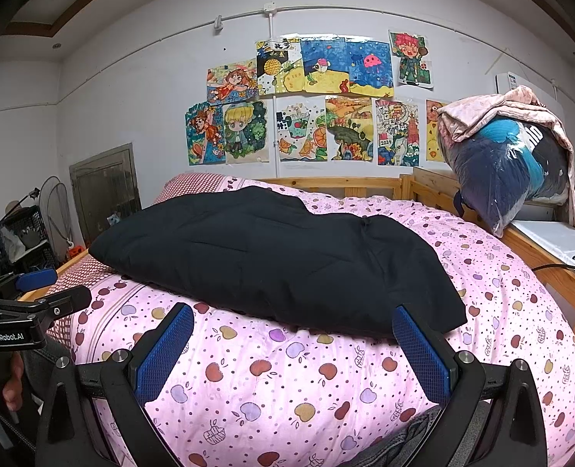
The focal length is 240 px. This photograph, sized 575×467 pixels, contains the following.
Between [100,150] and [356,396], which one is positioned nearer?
[356,396]

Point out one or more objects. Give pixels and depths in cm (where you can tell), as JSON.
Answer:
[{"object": "quilt", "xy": [289, 382], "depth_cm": 19.4}, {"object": "fan", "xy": [54, 212]}]

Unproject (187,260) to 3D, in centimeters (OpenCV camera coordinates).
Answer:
(-11.4, 3.0, 25.5)

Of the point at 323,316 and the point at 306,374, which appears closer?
the point at 306,374

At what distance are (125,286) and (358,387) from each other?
31.3 cm

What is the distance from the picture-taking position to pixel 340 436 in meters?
0.16

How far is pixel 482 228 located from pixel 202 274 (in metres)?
0.72

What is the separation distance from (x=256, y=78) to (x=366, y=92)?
59.6 centimetres

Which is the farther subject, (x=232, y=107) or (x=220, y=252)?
(x=232, y=107)

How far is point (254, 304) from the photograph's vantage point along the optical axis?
247mm

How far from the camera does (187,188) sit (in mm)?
699

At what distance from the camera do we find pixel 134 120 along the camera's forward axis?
1.26 meters

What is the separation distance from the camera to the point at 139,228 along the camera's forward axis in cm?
29.4

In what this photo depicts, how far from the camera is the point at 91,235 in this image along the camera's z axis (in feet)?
5.53

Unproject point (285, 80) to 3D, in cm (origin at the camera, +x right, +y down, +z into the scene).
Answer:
(-1.6, -81.8, 109.0)

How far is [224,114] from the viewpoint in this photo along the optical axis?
1.20m

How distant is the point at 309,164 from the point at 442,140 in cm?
74.6

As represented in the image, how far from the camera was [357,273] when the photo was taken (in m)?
0.25
